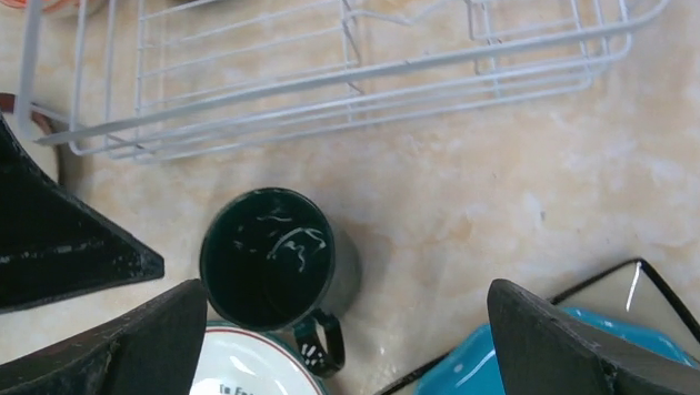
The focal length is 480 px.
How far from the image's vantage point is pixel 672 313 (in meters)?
0.280

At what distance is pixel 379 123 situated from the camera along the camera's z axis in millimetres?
387

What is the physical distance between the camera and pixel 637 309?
28.6 centimetres

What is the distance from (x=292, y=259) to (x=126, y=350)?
10.52 inches

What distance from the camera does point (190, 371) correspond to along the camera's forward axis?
0.131m

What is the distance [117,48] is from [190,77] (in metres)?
0.097

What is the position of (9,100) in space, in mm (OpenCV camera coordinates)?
(-329, -94, 473)

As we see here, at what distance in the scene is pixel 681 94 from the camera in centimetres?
33.3

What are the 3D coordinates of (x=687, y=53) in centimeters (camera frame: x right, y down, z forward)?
(24.0, -10.3, 33.9)

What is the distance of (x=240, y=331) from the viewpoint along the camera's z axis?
34.8 centimetres

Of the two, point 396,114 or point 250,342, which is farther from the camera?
point 396,114

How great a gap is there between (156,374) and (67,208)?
0.150 m

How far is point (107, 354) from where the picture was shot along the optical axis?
0.089 metres

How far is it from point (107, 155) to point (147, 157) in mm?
43

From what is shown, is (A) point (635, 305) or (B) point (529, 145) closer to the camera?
(A) point (635, 305)

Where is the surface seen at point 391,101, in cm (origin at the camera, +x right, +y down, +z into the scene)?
(3.4, -7.7, 38.9)

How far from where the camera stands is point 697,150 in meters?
0.320

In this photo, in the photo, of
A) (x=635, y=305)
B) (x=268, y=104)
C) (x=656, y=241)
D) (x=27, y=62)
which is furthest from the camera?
(x=268, y=104)

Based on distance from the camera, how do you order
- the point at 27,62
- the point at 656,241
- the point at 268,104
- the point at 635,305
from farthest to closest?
the point at 268,104 → the point at 27,62 → the point at 656,241 → the point at 635,305

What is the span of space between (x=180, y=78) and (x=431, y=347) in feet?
1.071

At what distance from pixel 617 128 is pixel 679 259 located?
0.099 meters

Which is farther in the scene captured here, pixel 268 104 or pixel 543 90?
pixel 268 104

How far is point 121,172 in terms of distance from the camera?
441 millimetres
